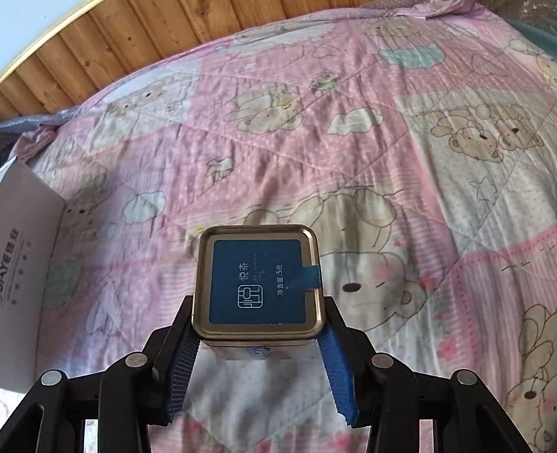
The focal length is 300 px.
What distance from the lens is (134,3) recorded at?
0.407 metres

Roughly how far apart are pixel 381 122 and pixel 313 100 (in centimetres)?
9.5

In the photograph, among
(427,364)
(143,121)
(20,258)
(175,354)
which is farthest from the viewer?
(143,121)

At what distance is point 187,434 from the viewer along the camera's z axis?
183mm

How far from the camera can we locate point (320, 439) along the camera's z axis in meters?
0.165

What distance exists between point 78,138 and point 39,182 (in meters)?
0.214

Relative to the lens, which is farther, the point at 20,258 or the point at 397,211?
the point at 20,258

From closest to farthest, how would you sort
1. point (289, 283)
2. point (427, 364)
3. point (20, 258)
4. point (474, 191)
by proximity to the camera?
1. point (289, 283)
2. point (427, 364)
3. point (474, 191)
4. point (20, 258)

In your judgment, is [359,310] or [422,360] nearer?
[422,360]

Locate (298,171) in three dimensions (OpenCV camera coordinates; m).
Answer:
(0.020, -0.055, 0.292)

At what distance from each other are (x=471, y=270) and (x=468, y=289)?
0.016 m

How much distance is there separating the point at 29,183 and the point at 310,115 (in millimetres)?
399

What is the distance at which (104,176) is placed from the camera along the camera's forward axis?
1.273 feet

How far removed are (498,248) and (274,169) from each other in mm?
228

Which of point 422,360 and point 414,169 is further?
point 414,169

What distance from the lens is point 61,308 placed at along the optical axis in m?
0.280

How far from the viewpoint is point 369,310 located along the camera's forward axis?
20.7 centimetres

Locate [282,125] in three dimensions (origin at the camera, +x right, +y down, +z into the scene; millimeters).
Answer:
(6, -119, 336)

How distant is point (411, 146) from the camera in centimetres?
27.5

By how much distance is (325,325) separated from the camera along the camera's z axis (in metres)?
0.097

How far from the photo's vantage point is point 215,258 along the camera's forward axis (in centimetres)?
10.7

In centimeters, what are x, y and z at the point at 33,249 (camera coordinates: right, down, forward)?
(-32.9, 3.1, 30.0)

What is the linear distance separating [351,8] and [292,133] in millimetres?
372
